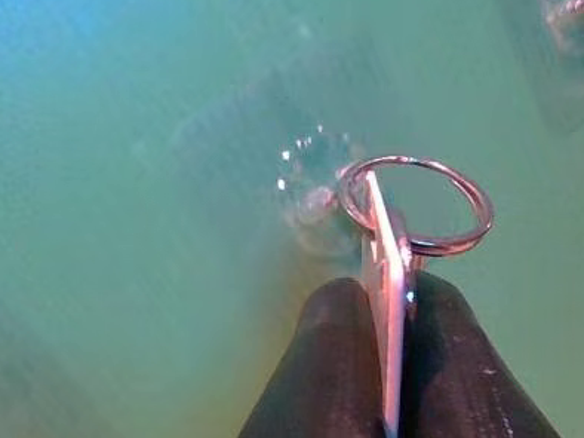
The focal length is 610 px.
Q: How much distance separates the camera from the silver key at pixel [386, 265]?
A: 8.0 centimeters.
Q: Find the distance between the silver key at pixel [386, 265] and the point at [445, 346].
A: 1.4 centimeters.
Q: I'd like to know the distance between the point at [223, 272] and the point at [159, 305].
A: 1.4 centimeters.
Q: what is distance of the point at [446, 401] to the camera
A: 6.5 centimeters.
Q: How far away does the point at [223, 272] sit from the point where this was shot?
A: 12.1 centimeters.
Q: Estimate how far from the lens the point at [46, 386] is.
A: 10.7 centimeters.
